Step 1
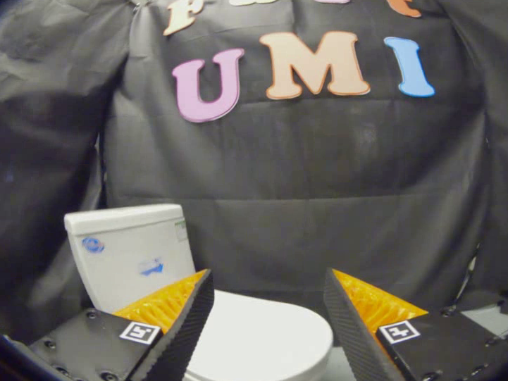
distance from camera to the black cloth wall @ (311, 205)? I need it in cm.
79.3 cm
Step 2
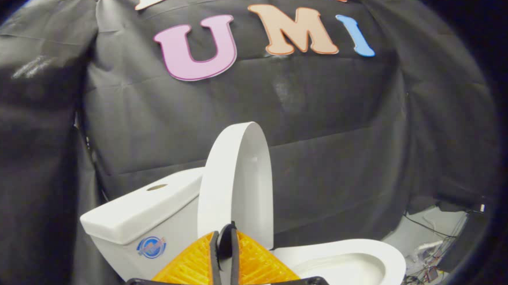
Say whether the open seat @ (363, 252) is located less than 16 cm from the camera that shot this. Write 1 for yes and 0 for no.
0
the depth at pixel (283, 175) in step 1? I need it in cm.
80.6 cm
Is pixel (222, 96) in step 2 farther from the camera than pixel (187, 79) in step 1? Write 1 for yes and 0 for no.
0
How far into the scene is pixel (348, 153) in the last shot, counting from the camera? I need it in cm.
74.4 cm
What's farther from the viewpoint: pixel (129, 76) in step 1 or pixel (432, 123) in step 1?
pixel (129, 76) in step 1
